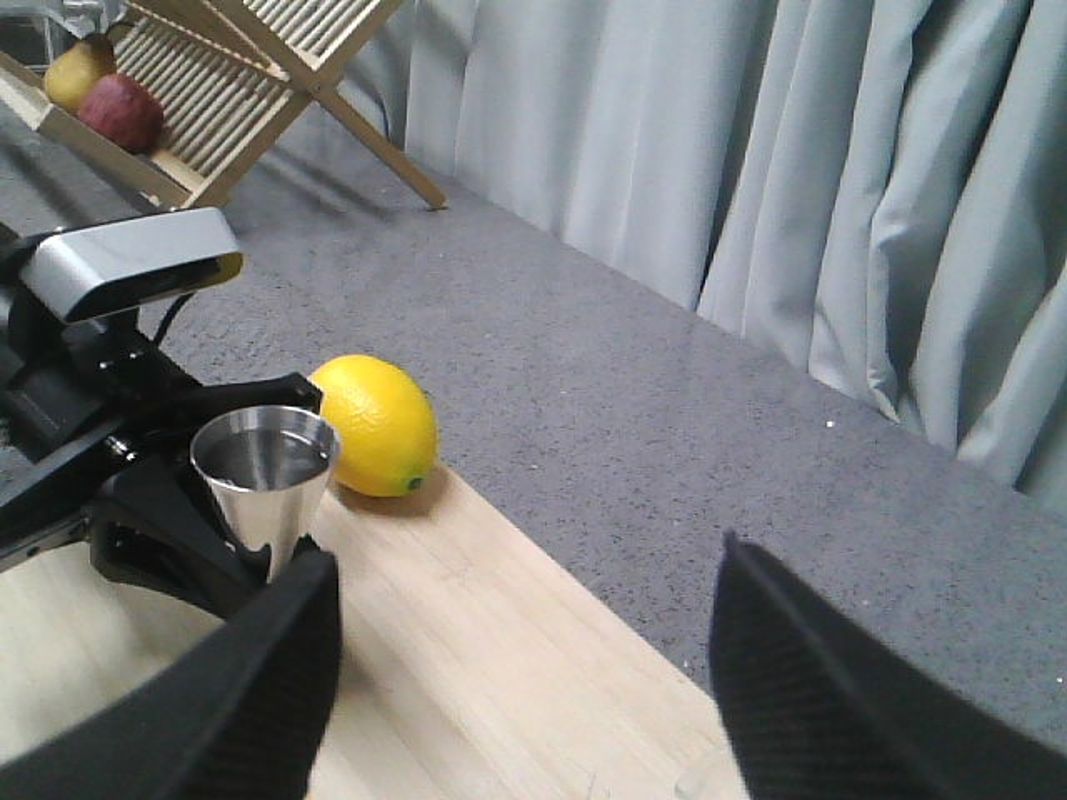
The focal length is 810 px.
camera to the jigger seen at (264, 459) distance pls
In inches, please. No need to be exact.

11in

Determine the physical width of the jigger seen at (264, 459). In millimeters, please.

45mm

